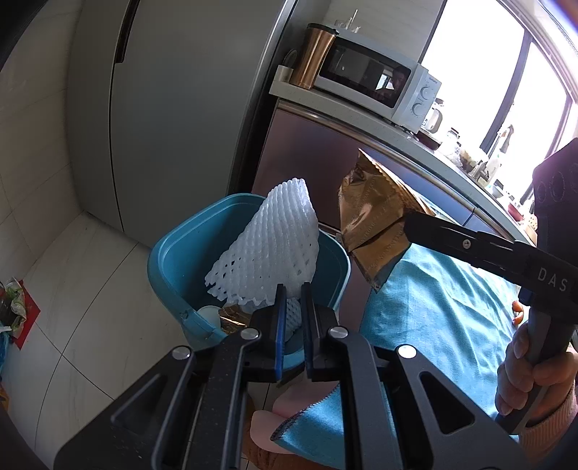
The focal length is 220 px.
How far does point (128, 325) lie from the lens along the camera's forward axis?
63.1 centimetres

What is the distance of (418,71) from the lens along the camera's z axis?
1.560ft

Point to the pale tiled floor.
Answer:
(72, 289)

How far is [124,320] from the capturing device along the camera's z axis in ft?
2.088

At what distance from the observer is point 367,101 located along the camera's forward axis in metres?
0.607

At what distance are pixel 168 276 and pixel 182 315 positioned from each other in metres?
0.074

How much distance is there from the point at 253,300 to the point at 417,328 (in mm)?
143

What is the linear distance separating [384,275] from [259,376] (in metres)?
0.110

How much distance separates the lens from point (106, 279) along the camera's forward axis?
706mm

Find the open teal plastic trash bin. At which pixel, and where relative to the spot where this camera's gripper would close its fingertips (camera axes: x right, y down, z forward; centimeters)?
(170, 253), offset (-13.0, -1.3, 8.3)

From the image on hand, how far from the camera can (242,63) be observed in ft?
1.243

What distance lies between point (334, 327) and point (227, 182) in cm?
56.8

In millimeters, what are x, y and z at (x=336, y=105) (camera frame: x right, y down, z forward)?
(115, -323, 488)

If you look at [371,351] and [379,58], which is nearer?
[371,351]

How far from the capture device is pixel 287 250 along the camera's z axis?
0.141 meters

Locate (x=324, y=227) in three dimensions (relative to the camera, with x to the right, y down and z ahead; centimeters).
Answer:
(10.9, -2.1, 72.0)

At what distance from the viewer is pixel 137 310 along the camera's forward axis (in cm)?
68.9

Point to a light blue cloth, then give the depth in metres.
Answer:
(444,307), 0.187 metres

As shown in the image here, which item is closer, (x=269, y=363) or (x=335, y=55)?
(x=269, y=363)

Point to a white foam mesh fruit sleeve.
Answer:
(269, 253)

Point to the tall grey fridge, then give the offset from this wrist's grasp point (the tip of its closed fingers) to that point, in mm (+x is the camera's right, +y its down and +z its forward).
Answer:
(173, 109), offset (-311, -364, 332)

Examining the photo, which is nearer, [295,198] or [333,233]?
[295,198]
